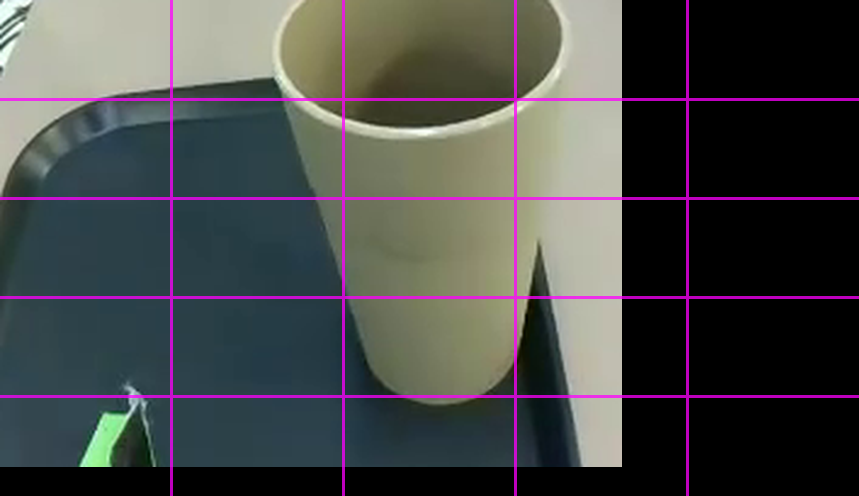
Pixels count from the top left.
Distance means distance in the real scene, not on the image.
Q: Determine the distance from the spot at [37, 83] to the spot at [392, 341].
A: 31.9 cm
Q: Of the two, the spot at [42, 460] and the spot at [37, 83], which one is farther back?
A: The spot at [37, 83]
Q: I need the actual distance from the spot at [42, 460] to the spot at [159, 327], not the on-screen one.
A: 8.0 cm
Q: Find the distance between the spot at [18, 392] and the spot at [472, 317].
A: 21.0 cm
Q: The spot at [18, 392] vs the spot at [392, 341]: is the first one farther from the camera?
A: Yes
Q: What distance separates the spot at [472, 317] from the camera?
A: 28.8 cm
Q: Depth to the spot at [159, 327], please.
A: 39.0 cm
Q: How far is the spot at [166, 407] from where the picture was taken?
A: 36.2 cm
